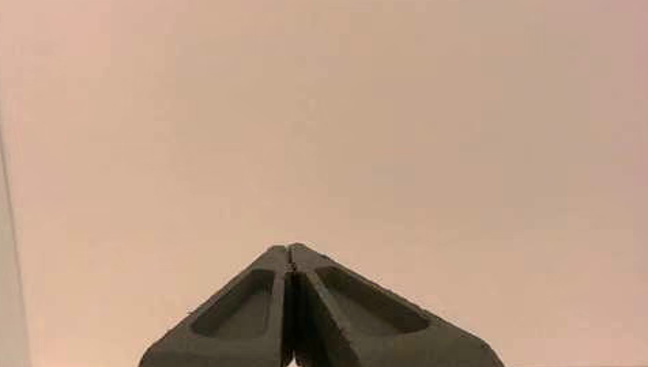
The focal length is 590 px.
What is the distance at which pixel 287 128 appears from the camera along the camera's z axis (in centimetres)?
59.2

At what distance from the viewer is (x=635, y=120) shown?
0.64 meters

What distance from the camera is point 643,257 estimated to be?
0.69 m

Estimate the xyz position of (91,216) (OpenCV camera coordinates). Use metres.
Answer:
(-0.248, 0.036, 0.606)

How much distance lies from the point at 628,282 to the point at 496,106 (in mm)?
267

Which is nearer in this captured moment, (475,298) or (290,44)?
(290,44)

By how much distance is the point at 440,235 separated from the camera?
654 mm

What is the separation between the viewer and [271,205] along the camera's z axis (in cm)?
61.9

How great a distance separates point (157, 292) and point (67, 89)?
24.3 centimetres

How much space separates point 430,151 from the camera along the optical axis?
0.62m

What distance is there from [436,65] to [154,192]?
0.31 metres

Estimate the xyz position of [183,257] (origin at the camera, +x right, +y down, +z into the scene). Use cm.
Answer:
(-15.4, 8.1, 63.1)

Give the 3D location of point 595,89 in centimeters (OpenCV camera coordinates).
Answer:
(26.6, -9.5, 61.8)

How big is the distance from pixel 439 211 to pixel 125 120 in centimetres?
33.9

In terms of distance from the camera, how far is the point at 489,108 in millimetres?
610

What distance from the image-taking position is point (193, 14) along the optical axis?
1.791 feet

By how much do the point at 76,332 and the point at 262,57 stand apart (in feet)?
1.24

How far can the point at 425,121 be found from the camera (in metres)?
0.61

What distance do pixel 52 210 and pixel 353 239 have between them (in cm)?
32.3

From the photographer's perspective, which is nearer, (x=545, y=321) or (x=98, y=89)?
(x=98, y=89)
